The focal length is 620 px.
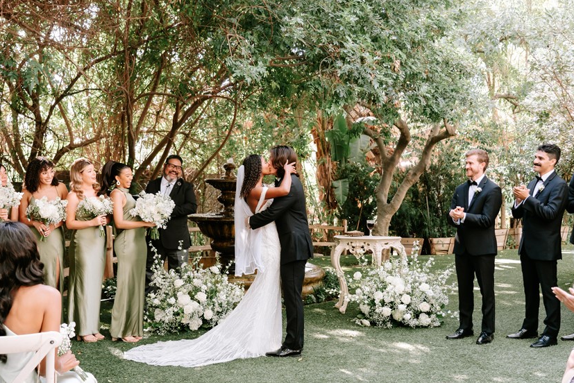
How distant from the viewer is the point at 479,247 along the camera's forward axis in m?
6.15

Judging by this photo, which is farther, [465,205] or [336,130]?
[336,130]

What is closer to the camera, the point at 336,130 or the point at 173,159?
the point at 173,159

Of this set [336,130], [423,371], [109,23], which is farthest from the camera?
[336,130]

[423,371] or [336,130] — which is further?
[336,130]

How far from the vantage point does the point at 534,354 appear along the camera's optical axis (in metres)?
5.64

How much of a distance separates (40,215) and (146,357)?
5.97 feet

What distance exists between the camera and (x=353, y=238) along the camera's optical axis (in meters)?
7.74

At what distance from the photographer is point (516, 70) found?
16497mm

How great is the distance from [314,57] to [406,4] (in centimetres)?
126

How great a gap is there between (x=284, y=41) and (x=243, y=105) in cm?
274

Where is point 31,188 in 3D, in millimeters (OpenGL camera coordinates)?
(-2668, 33, -6391)

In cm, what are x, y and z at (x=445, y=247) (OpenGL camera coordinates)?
(378, -133, -1464)

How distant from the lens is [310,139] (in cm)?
1266

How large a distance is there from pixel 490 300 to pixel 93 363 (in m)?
3.85

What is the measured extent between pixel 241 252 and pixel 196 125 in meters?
5.23

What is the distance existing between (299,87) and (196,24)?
167 centimetres

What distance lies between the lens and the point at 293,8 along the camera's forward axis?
666 cm

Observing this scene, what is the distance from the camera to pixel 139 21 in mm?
8820

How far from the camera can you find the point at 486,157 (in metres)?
6.30

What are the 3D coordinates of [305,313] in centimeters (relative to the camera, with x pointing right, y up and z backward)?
(23, -153, -766)

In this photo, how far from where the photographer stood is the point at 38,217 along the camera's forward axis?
615cm

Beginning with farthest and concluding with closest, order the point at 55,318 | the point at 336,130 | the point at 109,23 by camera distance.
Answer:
the point at 336,130
the point at 109,23
the point at 55,318
